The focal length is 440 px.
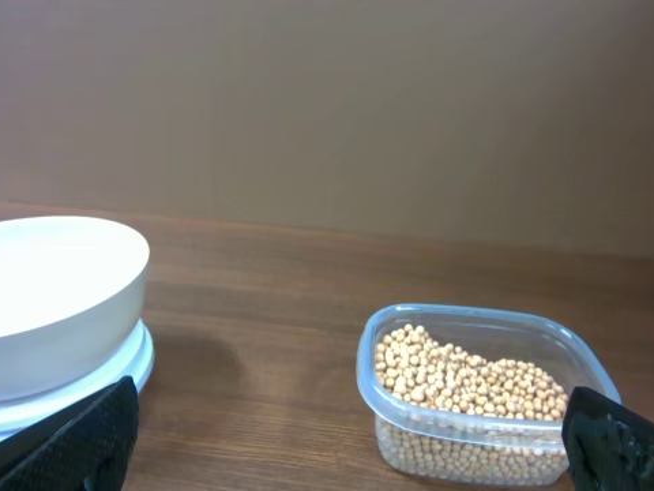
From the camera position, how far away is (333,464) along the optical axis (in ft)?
0.96

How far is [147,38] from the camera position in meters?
0.55

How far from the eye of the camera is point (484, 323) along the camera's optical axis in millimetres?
331

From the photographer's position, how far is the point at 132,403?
9.5cm

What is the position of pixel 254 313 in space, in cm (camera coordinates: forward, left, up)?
(44.7, 7.2, -6.8)

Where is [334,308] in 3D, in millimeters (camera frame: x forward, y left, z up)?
(458, -8, -66)

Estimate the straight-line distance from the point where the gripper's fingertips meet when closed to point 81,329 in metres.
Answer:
0.23

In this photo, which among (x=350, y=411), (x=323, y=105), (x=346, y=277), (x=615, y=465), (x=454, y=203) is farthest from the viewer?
(x=454, y=203)

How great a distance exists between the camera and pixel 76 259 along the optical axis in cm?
38.3

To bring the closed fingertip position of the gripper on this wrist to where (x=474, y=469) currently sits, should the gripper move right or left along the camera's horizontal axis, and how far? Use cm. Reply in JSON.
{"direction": "right", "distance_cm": 8.4}

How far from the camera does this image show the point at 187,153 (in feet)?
2.01

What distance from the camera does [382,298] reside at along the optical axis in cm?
48.1

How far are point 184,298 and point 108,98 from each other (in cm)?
30.9

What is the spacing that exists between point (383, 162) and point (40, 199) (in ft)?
1.66

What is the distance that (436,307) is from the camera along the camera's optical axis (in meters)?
0.34

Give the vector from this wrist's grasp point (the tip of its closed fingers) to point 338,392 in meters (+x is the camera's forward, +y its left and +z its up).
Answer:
(0.258, -0.004, -0.082)

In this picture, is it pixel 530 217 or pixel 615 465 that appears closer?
pixel 615 465

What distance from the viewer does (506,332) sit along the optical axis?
1.088 ft

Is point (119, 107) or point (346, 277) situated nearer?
point (346, 277)

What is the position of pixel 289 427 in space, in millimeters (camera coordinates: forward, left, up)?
(321, 27, -132)

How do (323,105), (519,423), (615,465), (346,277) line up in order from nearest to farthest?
(615,465) < (519,423) < (346,277) < (323,105)

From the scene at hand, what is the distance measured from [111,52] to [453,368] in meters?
0.55

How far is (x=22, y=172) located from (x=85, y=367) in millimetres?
493

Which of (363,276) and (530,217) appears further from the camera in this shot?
(530,217)

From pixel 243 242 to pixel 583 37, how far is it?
0.48 metres

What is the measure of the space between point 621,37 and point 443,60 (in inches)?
8.13

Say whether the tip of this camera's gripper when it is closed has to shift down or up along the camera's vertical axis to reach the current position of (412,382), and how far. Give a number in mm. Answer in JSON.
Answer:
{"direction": "down", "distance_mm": 53}
